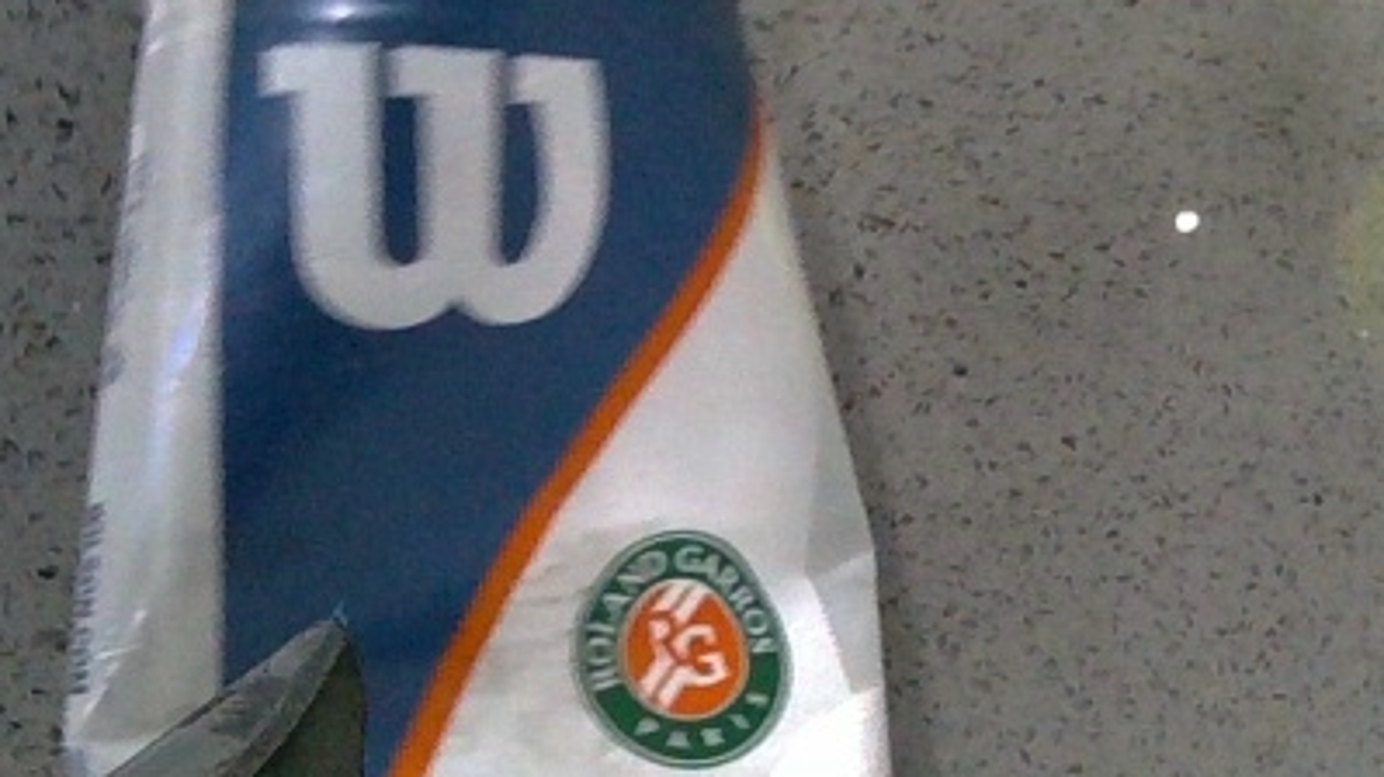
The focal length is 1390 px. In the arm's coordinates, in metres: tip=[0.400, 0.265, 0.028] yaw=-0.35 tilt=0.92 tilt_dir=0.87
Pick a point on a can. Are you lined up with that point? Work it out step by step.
Can: pixel (480, 553)
Where the gripper would land if lowered vertically: (619, 722)
Offset right in the picture: about -0.019 m
Offset up in the picture: about 0.017 m
Picture right, in the arm's axes = (cos(yaw), sin(yaw)) = (cos(-0.35), sin(-0.35)) = (0.939, -0.343)
Picture up, in the arm's axes = (-sin(yaw), cos(yaw)) = (0.343, 0.939)
Move = offset right * picture right + offset up * picture up = -0.019 * (0.939, -0.343) + 0.017 * (0.343, 0.939) = (-0.012, 0.022) m
Target = tip + move = (0.400, 0.265) + (-0.012, 0.022) = (0.388, 0.287) m
Distance to move = sqrt((-0.012)^2 + 0.022^2) = 0.025 m
Lined up (within 0.02 m)? 0.025 >= 0.02, so no
